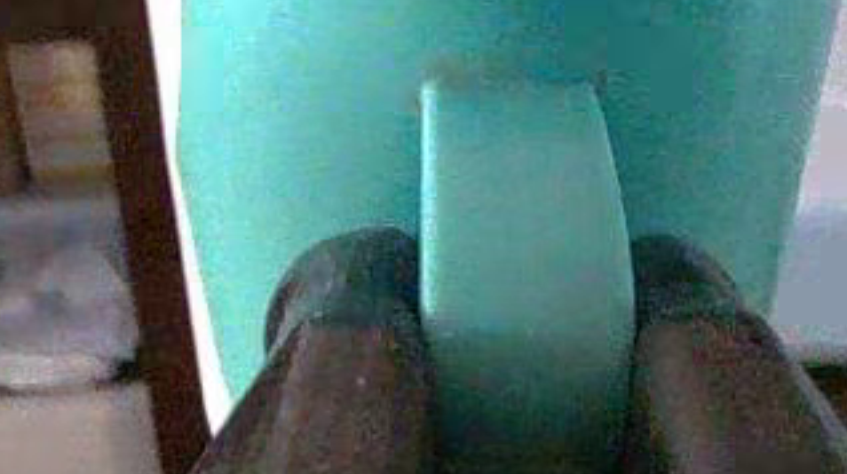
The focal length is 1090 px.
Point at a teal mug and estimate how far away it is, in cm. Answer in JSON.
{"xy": [520, 38], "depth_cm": 9.3}
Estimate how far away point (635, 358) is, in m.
0.076
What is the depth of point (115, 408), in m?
1.052
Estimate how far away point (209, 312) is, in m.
0.133
